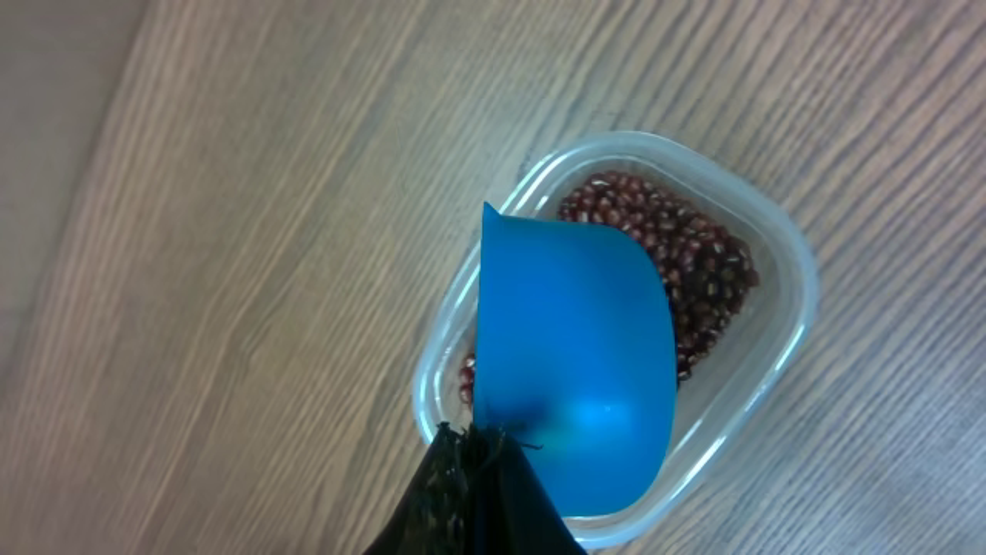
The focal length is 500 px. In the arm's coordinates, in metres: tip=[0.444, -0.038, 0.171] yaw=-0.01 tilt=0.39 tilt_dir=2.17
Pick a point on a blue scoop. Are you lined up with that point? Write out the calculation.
Blue scoop: at (576, 384)
Going straight down, the gripper lands at: (565, 304)
Offset right in the picture ≈ 0.016 m
Offset up in the picture ≈ 0.011 m, after correcting for the viewing angle (in raw pixels, the point is below the landing spot)
Picture right, in the arm's axes = (cos(yaw), sin(yaw)) = (cos(-0.01), sin(-0.01)) = (1.000, -0.010)
Picture up, in the arm's axes = (-sin(yaw), cos(yaw)) = (0.010, 1.000)
Move = offset right × picture right + offset up × picture up = 0.016 × (1.000, -0.010) + 0.011 × (0.010, 1.000) = (0.016, 0.011) m
New position = tip + move = (0.444, -0.038) + (0.016, 0.011) = (0.460, -0.027) m
Length of the move = √(0.016² + 0.011²) = 0.019 m
Lined up (within 0.02 m)? 0.019 < 0.02, so yes
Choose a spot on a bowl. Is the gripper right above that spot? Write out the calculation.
Bowl: at (731, 384)
Going straight down, the gripper lands at: (565, 304)
Offset right in the picture ≈ 0.069 m
Offset up in the picture ≈ -0.018 m
Picture right, in the arm's axes = (cos(yaw), sin(yaw)) = (cos(-0.01), sin(-0.01)) = (1.000, -0.010)
Picture up, in the arm's axes = (-sin(yaw), cos(yaw)) = (0.010, 1.000)
Move = offset right × picture right + offset up × picture up = 0.069 × (1.000, -0.010) + (-0.018) × (0.010, 1.000) = (0.069, -0.019) m
New position = tip + move = (0.444, -0.038) + (0.069, -0.019) = (0.513, -0.057) m
Length of the move = √(0.069² + (-0.019)²) = 0.072 m
Lined up (within 0.02 m)? 0.072 ≥ 0.02, so no
